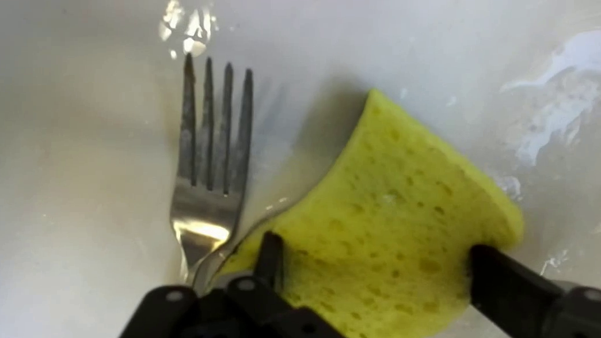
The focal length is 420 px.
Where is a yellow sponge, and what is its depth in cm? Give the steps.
Position in the image: (381, 231)
Edge pixels: (312, 190), (460, 312)
Span in pixels = sqrt((460 - 312)^2 + (312 - 190)^2) = 192 px
Real span: about 7.0 cm
Depth = focal length * real span / span in pixels = 420 * 7.0 / 192 = 15.3 cm
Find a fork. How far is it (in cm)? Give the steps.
Position in the image: (212, 160)
Edge pixels: (178, 171), (246, 178)
Span in pixels = sqrt((246 - 178)^2 + (178 - 171)^2) = 68 px
Real span: about 2.6 cm
Depth = focal length * real span / span in pixels = 420 * 2.6 / 68 = 16.1 cm
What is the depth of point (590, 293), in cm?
11.8
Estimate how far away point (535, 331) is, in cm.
9.3
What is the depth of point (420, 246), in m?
0.15
